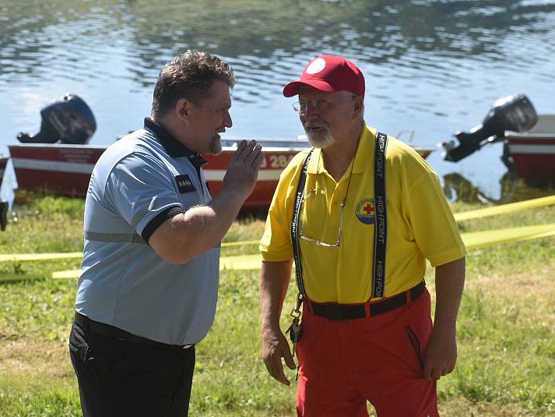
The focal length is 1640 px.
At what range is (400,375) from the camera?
22.6 feet

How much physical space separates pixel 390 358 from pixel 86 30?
61.4 meters

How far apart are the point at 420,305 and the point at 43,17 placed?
6627 cm

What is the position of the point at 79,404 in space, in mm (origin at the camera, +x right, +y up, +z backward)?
(-1151, -1133, -9517)

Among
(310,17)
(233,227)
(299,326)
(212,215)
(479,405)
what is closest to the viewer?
(212,215)

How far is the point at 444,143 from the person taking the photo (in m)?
34.8

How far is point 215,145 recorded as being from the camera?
6.52 metres

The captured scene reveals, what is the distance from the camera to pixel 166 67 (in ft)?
20.9

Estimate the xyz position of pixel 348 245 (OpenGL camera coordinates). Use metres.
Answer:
(0.30, -0.15, -6.95)

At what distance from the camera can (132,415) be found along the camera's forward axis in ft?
21.1

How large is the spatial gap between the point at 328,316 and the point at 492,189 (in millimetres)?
25392

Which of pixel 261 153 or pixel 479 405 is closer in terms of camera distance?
pixel 261 153

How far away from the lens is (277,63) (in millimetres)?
55020

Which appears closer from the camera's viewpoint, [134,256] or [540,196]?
[134,256]

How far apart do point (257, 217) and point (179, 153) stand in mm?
20713

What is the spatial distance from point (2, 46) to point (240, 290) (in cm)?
4432

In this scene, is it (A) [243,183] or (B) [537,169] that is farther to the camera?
(B) [537,169]

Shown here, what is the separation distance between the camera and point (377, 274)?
22.6 ft

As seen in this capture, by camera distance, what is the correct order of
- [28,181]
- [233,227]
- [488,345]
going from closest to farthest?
[488,345], [233,227], [28,181]

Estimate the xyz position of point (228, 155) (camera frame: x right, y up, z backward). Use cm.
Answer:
(-79, 85, -2648)

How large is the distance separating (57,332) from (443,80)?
41267mm

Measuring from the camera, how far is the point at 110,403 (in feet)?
21.0

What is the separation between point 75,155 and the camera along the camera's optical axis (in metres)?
28.7
